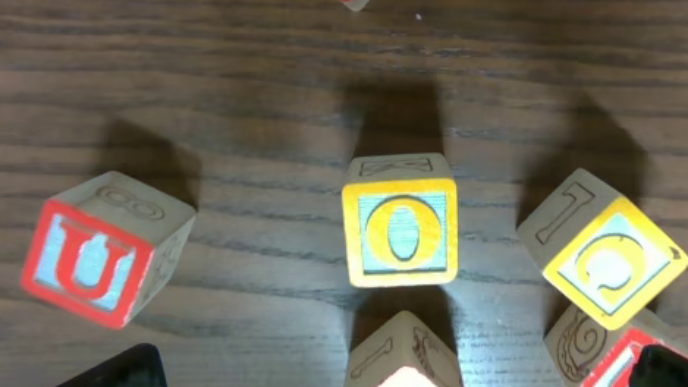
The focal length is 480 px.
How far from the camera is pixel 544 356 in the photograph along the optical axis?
0.164 meters

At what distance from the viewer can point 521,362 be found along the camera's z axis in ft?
0.544

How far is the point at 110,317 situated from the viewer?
13.9cm

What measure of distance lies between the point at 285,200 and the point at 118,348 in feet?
0.281

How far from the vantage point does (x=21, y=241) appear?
0.170 meters

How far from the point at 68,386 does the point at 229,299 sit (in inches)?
3.58

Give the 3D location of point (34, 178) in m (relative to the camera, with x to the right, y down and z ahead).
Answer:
(-0.098, -0.005, 0.162)

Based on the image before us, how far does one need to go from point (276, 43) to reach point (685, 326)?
167 mm

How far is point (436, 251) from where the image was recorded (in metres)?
0.124

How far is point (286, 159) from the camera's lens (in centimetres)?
15.2

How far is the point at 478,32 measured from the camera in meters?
0.135

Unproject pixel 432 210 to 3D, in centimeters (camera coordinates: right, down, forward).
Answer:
(2.3, 0.4, 12.1)

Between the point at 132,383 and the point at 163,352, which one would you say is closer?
the point at 132,383

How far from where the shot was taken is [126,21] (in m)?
0.145

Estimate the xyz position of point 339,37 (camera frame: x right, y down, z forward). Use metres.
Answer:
(-0.001, -0.045, 0.140)

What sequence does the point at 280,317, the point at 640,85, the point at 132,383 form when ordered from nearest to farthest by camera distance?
1. the point at 132,383
2. the point at 640,85
3. the point at 280,317

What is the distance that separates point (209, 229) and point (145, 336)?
0.050 m

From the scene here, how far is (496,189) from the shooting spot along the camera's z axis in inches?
5.82

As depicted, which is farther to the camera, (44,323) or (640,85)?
(44,323)

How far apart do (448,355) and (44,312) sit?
14.2 centimetres

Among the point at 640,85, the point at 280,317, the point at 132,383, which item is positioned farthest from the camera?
the point at 280,317
